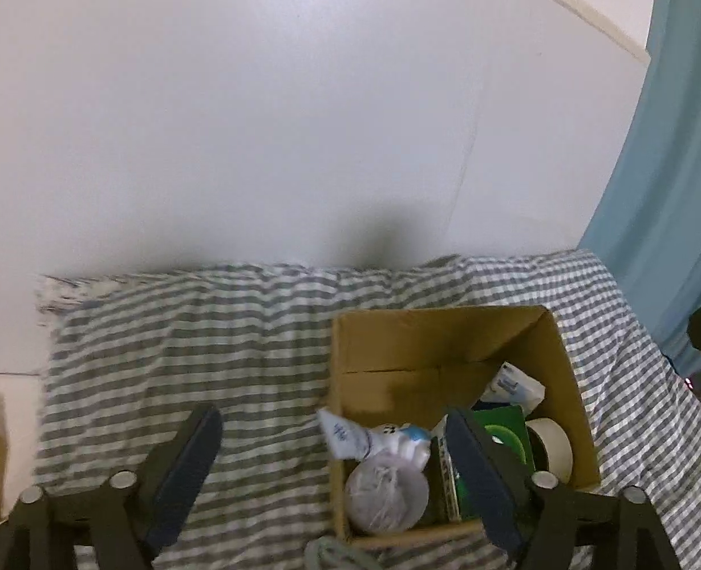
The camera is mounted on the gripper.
Which is the more faraway one, the spot at column 258, row 408 or the spot at column 231, row 206?
spot at column 231, row 206
The spot at column 231, row 411: more than 7 in from the lens or not? Reply YES or NO.
YES
How far does the camera sit from the spot at column 595, row 384? Answer in inches. Number only.
15.0
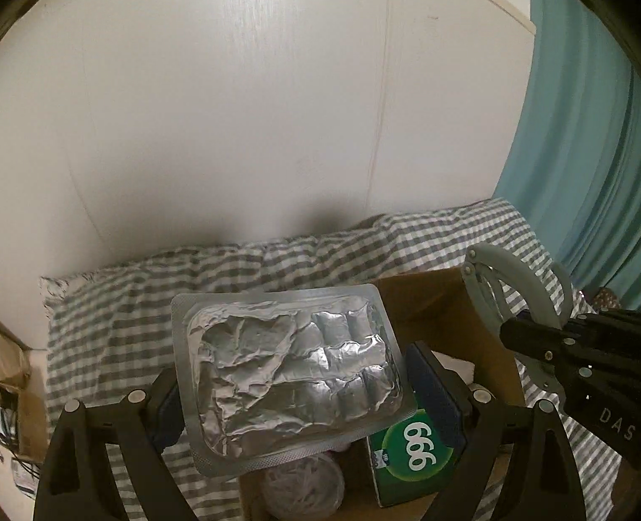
Which is the more faraway one, the spot at column 476, row 107 or the spot at column 322, row 77?
spot at column 476, row 107
The spot at column 370, row 241: more than 10 in from the lens or not? Reply YES or NO.
YES
How far does the camera sit from the spot at column 301, row 145? Answer in inches. Number only.
10.8
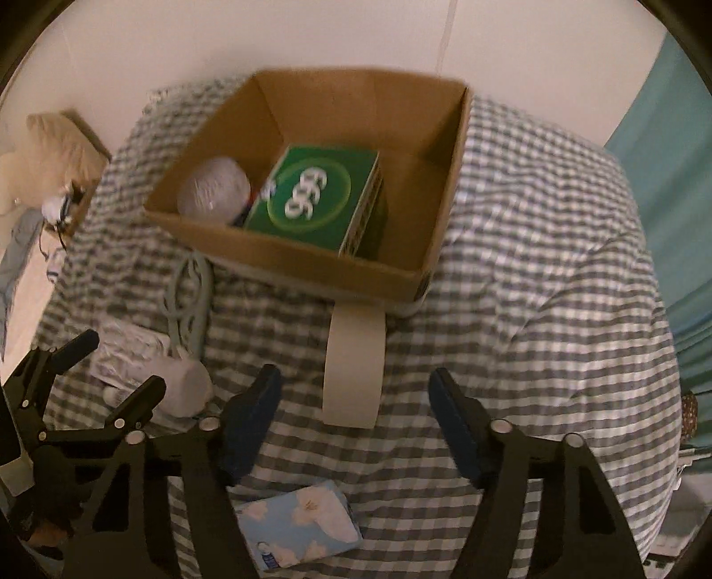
Which is the more faraway one, the spot at column 205, row 478 or the spot at column 434, row 293?
spot at column 434, row 293
The spot at column 312, row 423: more than 3.3 in from the lens or not? Reply YES or NO.
YES
How far does the camera sit from the spot at column 277, row 117? Answer in inches. Number only.
10.2
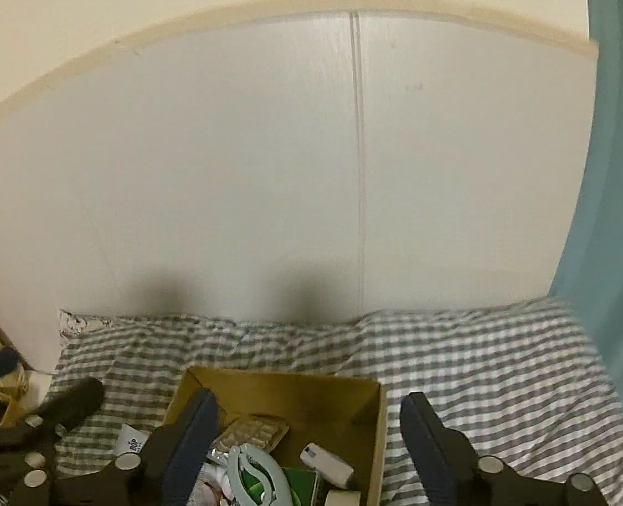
The spot at column 199, row 300: more than 39 in from the lens or not? Reply YES or NO.
NO
How far does the camera sit from the spot at column 128, row 251? Answer in inches. Number only.
20.6
